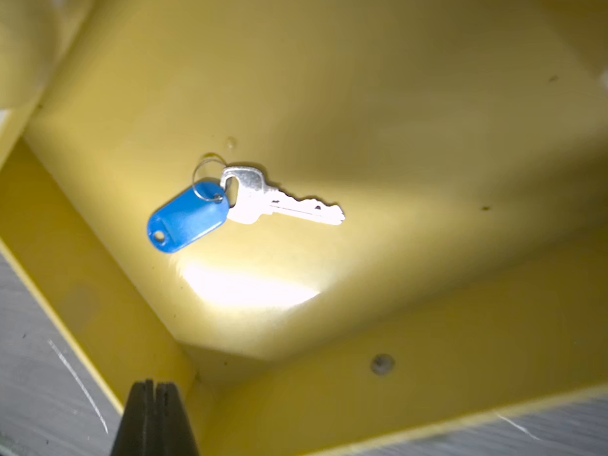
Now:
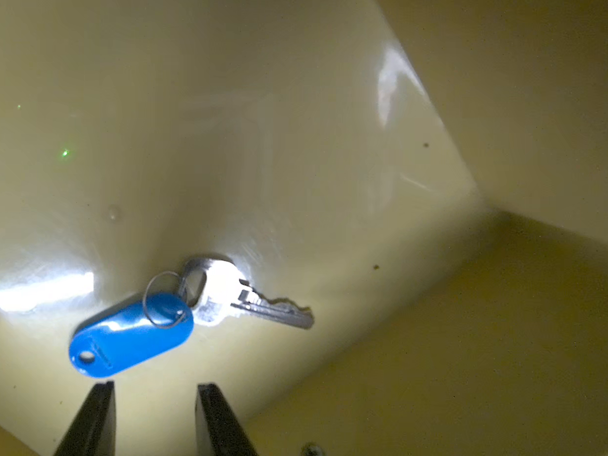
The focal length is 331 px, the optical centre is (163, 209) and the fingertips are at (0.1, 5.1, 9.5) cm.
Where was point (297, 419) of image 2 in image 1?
[375, 342]
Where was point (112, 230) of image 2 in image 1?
[227, 156]
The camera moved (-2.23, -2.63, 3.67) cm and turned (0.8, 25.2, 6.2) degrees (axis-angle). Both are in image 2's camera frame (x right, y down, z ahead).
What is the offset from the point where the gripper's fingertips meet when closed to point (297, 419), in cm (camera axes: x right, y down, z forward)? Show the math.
Match in image 1: (375, 342)
Lens distortion: small
With the camera's turn undone = (375, 342) rotated by (-0.8, -25.2, -6.2) degrees = (218, 313)
Shift in y = 313 − 419 = -106 px
Pixels from centre = 313 − 209 = 104 px
Depth = (focal length × move down − pixels from centre × move ahead) ÷ shift = (331 × (-2.63) − 104 × 3.67) ÷ (-106) = (-870.53 − 381.68) ÷ (-106) = -1252.21 ÷ (-106) = 11.8 cm
Right of the camera ≈ 4.8 cm
Down from the camera ≈ 7.0 cm
Offset = (right, down, depth) − fingertips = (4.8, 7.0, 11.8) − (0.1, 5.1, 9.5) = (4.7, 1.9, 2.3) cm
Is that point where the fingertips would close? no
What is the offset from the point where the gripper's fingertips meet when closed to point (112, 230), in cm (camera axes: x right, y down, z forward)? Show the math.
Match in image 1: (227, 156)
Lens distortion: small, but non-square pixels can throw off triangulation
Depth ≈ 11.1 cm
Right of the camera = (x − centre x) × depth ÷ focal length = (112 − 163) × 11.1 ÷ 331 = -1.7 cm
Down from the camera = (y − centre y) × depth ÷ focal length = (230 − 209) × 11.1 ÷ 331 = 0.7 cm
Offset = (right, down, depth) − fingertips = (-1.7, 0.7, 11.1) − (0.1, 5.1, 9.5) = (-1.8, -4.4, 1.6) cm
Is that point where the fingertips would close? no
